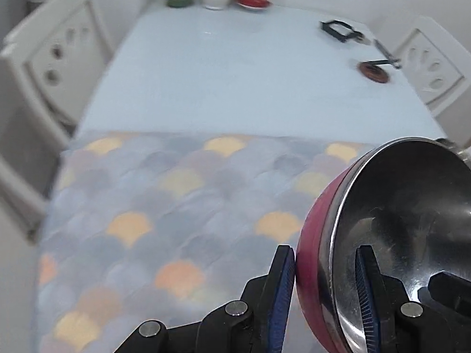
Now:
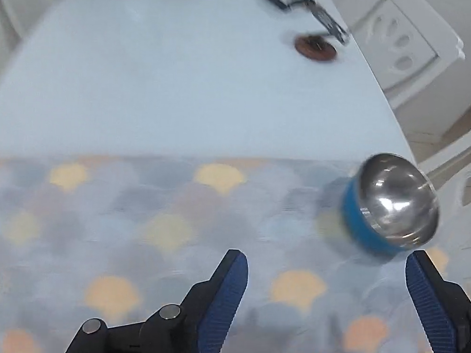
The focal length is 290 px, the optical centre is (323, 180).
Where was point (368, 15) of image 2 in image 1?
[403, 46]
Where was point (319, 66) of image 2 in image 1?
[378, 86]
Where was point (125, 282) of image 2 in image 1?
[288, 216]
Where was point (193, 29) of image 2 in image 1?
[282, 53]
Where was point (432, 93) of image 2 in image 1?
[451, 111]
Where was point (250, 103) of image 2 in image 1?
[343, 109]
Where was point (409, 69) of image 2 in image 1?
[441, 88]
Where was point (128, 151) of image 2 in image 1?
[269, 134]
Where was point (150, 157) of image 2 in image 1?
[289, 137]
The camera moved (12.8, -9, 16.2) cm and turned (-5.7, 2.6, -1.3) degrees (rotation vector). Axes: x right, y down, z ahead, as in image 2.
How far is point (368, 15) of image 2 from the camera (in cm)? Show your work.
Match in image 1: (403, 46)
Lens distortion: too large to triangulate
Depth by eye ≈ 73.1 cm
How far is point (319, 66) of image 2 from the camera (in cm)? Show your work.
Match in image 1: (378, 86)
Lens distortion: too large to triangulate
Depth by eye ≈ 53.3 cm
